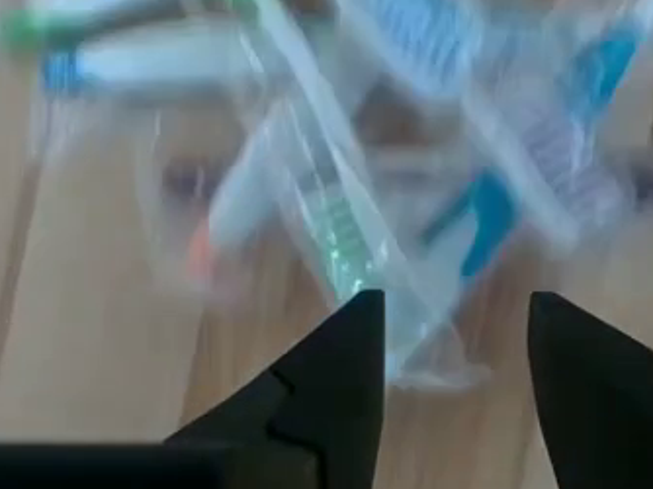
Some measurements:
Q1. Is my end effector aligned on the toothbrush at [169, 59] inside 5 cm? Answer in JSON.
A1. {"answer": false}

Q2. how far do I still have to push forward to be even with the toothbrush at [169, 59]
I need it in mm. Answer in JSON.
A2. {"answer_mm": 47}

